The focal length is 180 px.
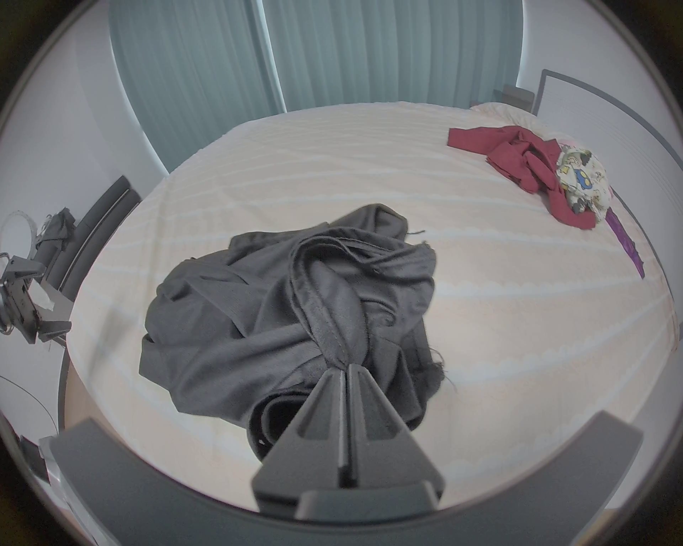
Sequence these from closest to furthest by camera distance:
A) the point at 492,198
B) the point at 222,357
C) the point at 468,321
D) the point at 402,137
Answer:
the point at 222,357
the point at 468,321
the point at 492,198
the point at 402,137

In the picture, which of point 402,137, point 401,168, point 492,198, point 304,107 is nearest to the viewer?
point 492,198

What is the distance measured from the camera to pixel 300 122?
0.618 metres

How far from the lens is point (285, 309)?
0.423ft

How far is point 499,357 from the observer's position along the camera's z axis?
0.119 m

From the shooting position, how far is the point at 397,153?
33.5 cm

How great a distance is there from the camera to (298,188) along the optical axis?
0.288 m

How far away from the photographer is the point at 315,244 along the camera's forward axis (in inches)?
5.57

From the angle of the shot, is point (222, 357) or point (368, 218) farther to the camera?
point (368, 218)

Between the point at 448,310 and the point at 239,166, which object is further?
the point at 239,166

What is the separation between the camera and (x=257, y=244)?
0.177 metres

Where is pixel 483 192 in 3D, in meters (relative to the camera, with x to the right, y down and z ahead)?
(0.236, -0.134, 0.243)

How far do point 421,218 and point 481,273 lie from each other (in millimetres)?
98

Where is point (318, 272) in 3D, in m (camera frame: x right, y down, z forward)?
(-0.017, -0.001, 0.135)

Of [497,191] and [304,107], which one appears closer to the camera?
[497,191]

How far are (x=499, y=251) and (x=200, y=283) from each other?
32.5 cm

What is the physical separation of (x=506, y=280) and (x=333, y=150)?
406 mm

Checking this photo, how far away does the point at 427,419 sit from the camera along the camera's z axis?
0.105 m

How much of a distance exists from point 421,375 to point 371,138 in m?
0.509

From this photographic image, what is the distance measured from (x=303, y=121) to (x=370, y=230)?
0.793m

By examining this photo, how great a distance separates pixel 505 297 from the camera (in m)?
0.148

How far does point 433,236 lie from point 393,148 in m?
0.283

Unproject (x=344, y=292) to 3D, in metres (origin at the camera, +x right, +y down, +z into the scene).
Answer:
(0.002, 0.013, 0.128)
